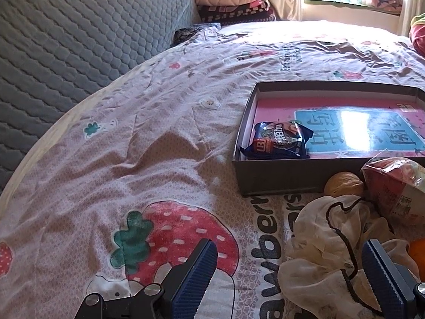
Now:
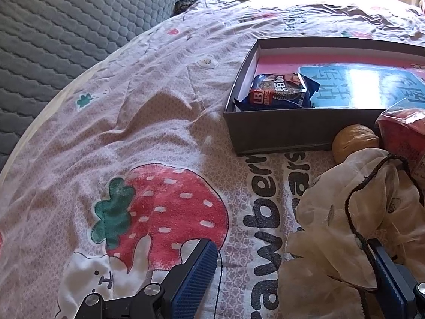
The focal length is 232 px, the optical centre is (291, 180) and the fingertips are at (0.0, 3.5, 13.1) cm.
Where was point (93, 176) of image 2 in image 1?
[110, 208]
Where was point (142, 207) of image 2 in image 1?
[162, 239]
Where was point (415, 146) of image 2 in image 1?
[393, 189]
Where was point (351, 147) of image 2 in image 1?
[340, 192]
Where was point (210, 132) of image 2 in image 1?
[217, 173]
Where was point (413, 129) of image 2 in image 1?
[390, 176]
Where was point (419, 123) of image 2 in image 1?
[396, 171]
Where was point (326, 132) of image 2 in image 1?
[319, 177]
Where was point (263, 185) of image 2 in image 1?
[266, 224]
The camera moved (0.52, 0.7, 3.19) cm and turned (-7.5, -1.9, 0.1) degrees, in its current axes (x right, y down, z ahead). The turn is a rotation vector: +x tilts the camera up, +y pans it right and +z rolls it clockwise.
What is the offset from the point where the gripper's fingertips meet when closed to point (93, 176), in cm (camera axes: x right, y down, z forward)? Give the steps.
Match in image 1: (110, 208)
Lens distortion: too large to triangulate
Depth by eye ≈ 15.1 cm
Right of the camera ≈ -17.7 cm
Down from the camera ≈ -0.4 cm
Offset = (right, down, depth) - fingertips = (-17.7, -0.4, 15.1) - (0.0, 3.5, 13.1) = (-17.7, -3.9, 2.0) cm
Would the fingertips close on that exact spot? no
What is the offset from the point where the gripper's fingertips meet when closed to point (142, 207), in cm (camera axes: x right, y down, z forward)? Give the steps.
Match in image 1: (162, 239)
Lens distortion: too large to triangulate
Depth by eye ≈ 13.6 cm
Right of the camera ≈ -10.3 cm
Down from the camera ≈ 1.8 cm
Offset = (right, down, depth) - fingertips = (-10.3, 1.8, 13.6) - (0.0, 3.5, 13.1) = (-10.3, -1.7, 0.5) cm
Would the fingertips close on that exact spot? no
